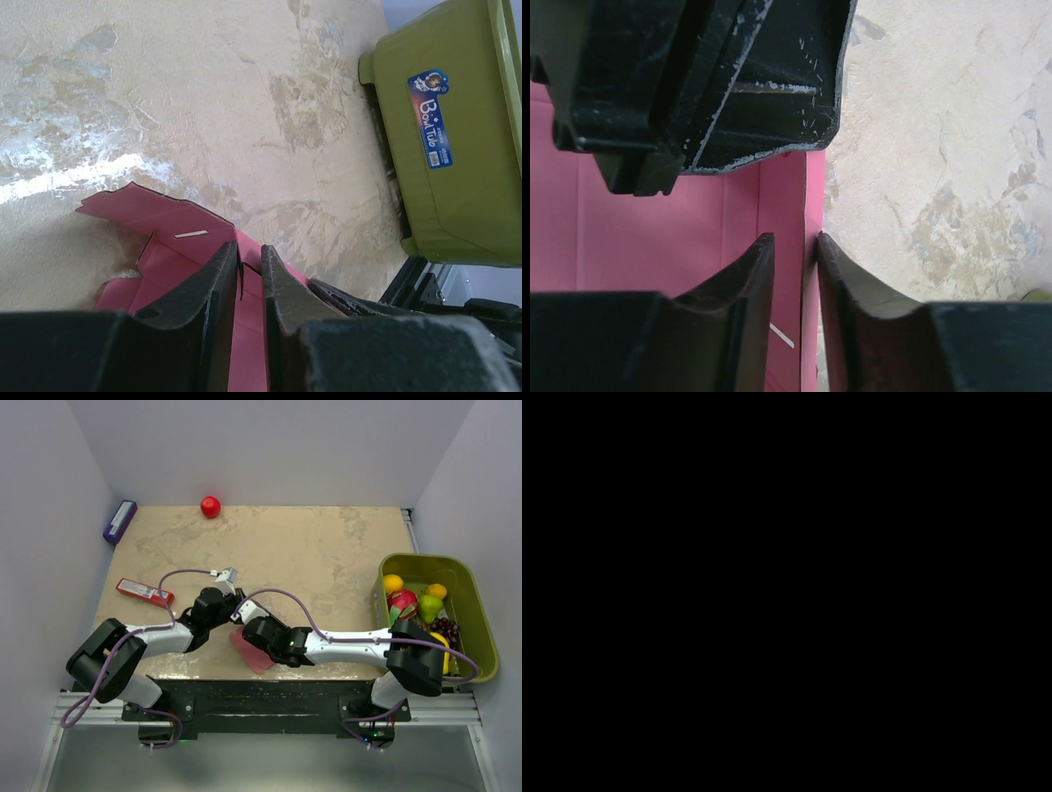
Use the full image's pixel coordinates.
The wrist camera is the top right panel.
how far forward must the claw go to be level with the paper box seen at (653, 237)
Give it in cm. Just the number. 1.9
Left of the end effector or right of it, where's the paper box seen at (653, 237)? left
